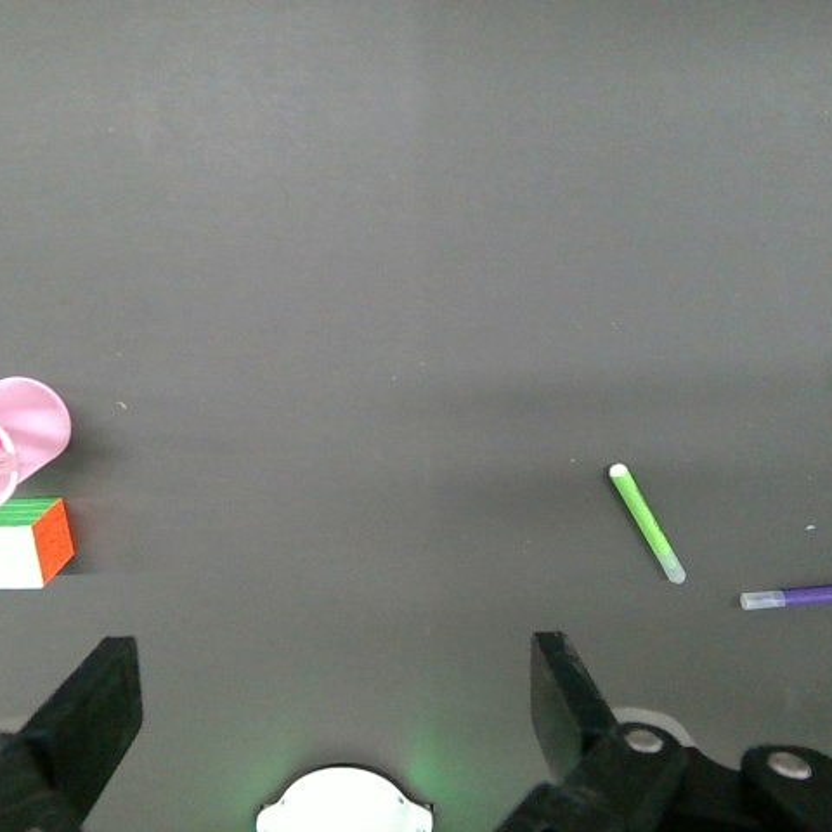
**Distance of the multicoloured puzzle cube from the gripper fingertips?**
Approximately 0.422 m.

